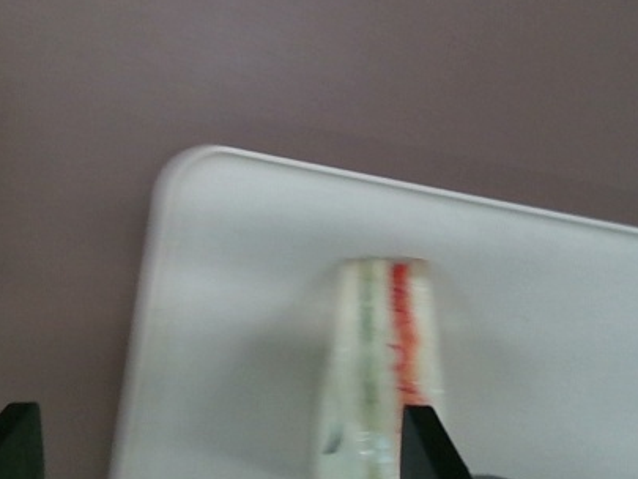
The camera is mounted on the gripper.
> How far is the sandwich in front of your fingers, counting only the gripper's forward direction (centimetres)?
Around 13.0 cm.
